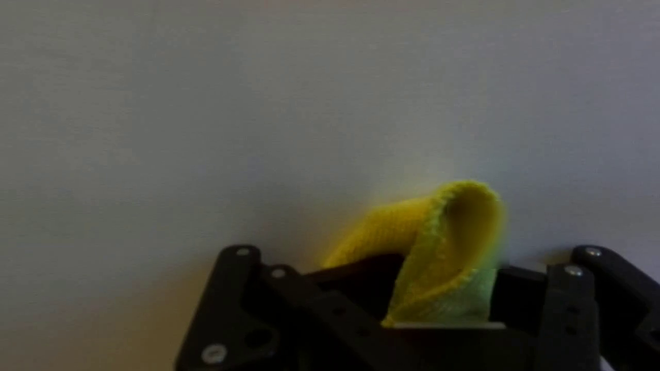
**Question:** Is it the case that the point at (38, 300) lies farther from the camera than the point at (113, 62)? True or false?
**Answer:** true

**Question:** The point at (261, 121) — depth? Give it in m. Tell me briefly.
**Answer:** Along the camera's viewing axis, the point at (261, 121) is 0.124 m out.

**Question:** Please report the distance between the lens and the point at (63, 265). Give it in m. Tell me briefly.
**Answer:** Measured from the camera, the point at (63, 265) is 0.138 m away.

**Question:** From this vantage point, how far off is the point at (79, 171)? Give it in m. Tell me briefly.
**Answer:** The point at (79, 171) has a depth from the camera of 0.128 m.

